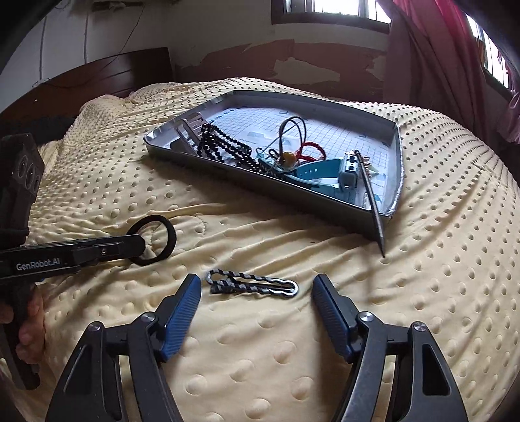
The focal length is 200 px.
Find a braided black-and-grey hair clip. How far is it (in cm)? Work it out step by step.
Pixel: (252, 283)
Edges: (206, 281), (298, 285)
Span in the image = sqrt((298 - 206)^2 + (285 - 281)^2) = 92 px
Physical span ≈ 5.7 cm
Depth = focal length * physical span / span in the image = 200 * 5.7 / 92 = 12.4 cm
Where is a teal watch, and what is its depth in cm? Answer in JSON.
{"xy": [325, 170], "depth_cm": 18.2}
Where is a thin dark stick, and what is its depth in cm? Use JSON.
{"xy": [372, 207], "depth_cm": 12.9}
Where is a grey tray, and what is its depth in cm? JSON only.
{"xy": [292, 192], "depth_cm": 16.0}
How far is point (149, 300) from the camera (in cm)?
11.7
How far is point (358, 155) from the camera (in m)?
0.20
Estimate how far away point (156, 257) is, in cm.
14.3
